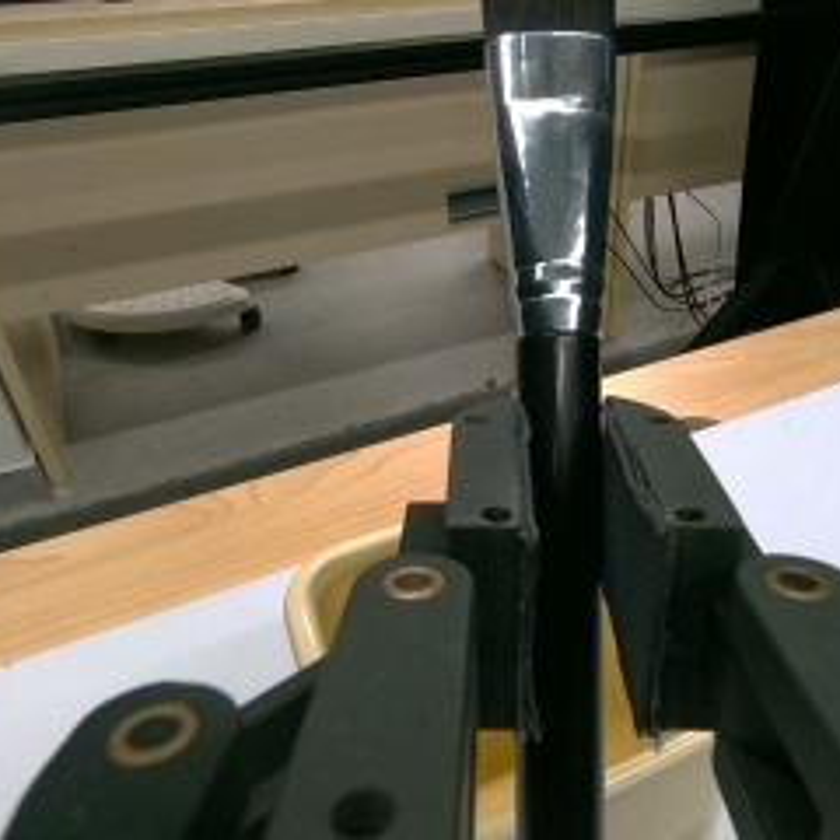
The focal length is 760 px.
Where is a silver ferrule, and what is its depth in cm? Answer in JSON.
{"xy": [551, 68], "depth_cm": 9.4}
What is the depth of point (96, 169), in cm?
116.8
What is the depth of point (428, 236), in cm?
148.0
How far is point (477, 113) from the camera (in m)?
1.38
